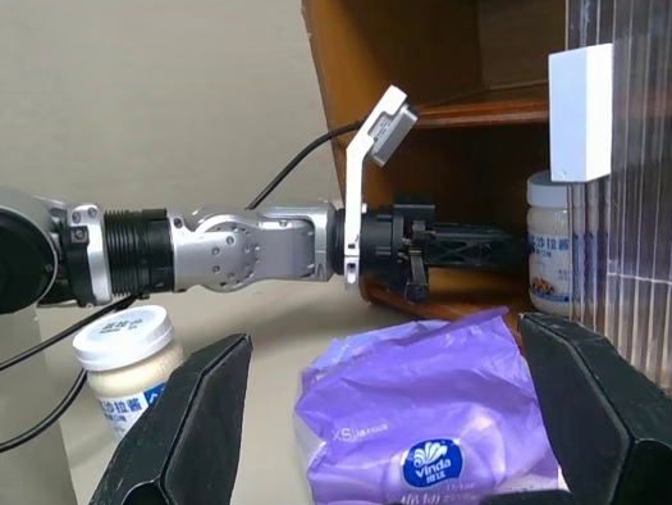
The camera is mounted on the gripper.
Moving the white bottle located at (129, 353) over to the blue-printed label located at (434, 462) requires a horizontal shift in the frame to the right.
Vertical direction of the blue-printed label located at (434, 462) from the white bottle located at (129, 353) in the frame: down
